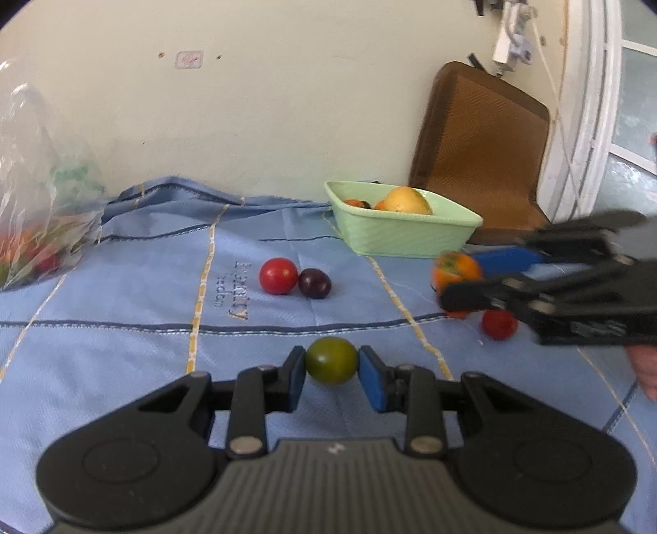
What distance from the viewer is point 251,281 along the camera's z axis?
24.1 centimetres

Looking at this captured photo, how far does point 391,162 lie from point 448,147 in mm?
99

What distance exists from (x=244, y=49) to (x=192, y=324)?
0.331 m

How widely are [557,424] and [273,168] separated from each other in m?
0.411

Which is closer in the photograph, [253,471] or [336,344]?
[253,471]

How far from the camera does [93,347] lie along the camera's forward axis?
0.490ft

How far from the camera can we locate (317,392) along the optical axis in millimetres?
159

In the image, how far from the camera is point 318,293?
0.747ft

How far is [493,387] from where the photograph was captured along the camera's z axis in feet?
0.270

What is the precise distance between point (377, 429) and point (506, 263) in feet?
0.416

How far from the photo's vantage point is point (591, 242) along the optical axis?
0.419 feet

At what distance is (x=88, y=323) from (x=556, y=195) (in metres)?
0.838

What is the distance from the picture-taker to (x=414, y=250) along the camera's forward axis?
315mm

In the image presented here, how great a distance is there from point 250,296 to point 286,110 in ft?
0.876

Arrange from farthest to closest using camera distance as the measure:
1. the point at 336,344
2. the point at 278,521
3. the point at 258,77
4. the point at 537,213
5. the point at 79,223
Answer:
the point at 537,213, the point at 258,77, the point at 79,223, the point at 336,344, the point at 278,521

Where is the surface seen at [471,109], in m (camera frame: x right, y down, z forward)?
(0.216, -0.277, 0.397)

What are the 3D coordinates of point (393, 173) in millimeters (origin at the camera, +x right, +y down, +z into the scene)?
(90, -172, 454)

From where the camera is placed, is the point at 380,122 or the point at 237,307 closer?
the point at 237,307

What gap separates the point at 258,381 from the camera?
0.092 meters

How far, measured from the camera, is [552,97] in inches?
18.13

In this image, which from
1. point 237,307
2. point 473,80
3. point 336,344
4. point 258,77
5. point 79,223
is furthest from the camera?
point 473,80

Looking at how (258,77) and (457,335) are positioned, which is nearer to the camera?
(457,335)

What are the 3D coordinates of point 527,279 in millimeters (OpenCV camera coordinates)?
(88, -1, 121)
